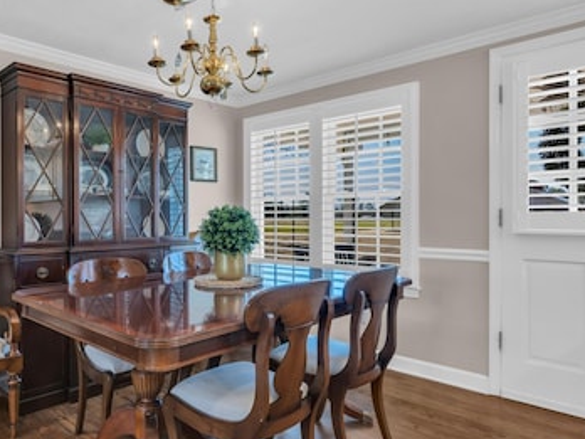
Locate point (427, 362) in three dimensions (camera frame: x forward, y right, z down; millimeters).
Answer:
(3500, 927, 1012)

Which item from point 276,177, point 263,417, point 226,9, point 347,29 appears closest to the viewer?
point 263,417

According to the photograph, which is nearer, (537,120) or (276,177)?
(537,120)

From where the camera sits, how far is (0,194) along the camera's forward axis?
2.82 m

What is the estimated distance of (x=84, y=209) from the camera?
2.99 m

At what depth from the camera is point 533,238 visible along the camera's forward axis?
310 cm

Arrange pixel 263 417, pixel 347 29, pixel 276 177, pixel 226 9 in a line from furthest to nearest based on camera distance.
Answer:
pixel 276 177 > pixel 347 29 > pixel 226 9 > pixel 263 417

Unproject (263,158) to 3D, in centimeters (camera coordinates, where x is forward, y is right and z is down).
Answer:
(446, -31, -59)

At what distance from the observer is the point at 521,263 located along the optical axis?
10.3ft

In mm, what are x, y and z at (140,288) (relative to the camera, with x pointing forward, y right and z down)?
(2225, -772, 344)

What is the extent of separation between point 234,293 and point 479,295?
190 centimetres

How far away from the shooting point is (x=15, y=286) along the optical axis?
2.56m

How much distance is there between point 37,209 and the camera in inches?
109

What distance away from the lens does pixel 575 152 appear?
115 inches

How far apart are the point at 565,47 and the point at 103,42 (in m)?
2.90

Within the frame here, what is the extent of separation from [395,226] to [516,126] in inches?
40.4

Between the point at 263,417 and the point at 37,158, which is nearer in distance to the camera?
the point at 263,417

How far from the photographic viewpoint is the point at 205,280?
7.75 feet

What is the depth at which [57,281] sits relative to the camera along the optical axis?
9.06ft

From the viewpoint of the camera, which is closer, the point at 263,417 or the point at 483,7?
the point at 263,417

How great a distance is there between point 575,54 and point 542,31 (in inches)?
9.9

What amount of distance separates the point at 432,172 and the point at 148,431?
262cm

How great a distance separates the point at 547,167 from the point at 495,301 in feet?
2.94
